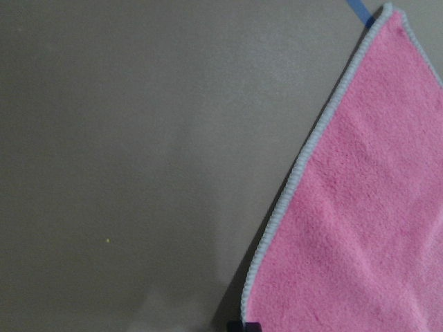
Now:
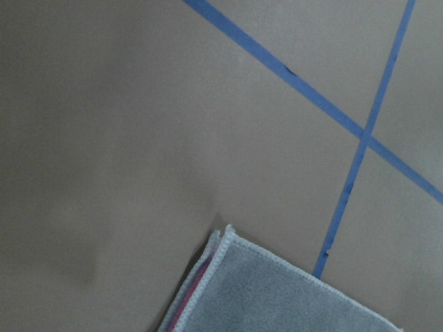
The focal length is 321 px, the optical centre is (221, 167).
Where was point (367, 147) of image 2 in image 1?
out of view
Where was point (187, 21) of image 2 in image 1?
out of view
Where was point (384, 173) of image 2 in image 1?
out of view
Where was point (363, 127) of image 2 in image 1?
out of view
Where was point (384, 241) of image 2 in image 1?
out of view
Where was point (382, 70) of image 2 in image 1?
out of view
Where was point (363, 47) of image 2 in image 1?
out of view
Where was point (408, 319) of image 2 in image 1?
out of view
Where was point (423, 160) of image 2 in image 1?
out of view
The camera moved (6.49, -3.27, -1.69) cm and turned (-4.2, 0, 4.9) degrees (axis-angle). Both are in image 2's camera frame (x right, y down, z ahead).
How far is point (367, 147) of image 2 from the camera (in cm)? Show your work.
In image 1: out of view, so can't triangulate
Depth: about 28.0 cm
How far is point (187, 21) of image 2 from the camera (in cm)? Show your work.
In image 1: out of view, so can't triangulate
Depth: about 19.5 cm
